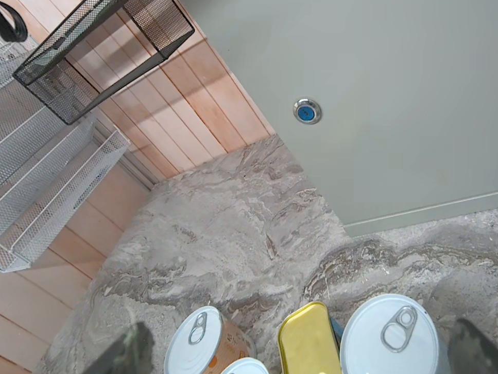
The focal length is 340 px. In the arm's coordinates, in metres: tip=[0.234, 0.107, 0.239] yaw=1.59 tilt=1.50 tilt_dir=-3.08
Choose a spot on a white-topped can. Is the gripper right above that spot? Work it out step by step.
White-topped can: at (209, 343)
Going straight down, the gripper lands: below the picture
Gap right in the picture ≈ -0.211 m
Gap up in the picture ≈ 0.145 m
Picture right, in the arm's axes = (cos(yaw), sin(yaw)) = (cos(1.59), sin(1.59)) = (-0.019, 1.000)
Picture up, in the arm's axes = (-sin(yaw), cos(yaw)) = (-1.000, -0.019)
Move = gap right × picture right + gap up × picture up = -0.211 × (-0.019, 1.000) + 0.145 × (-1.000, -0.019) = (-0.141, -0.214) m
New position = tip + move = (0.234, 0.107) + (-0.141, -0.214) = (0.093, -0.107) m
Length of the move = √((-0.141)² + (-0.214)²) = 0.256 m
Lined up (within 0.02 m)? 0.256 ≥ 0.02, so no
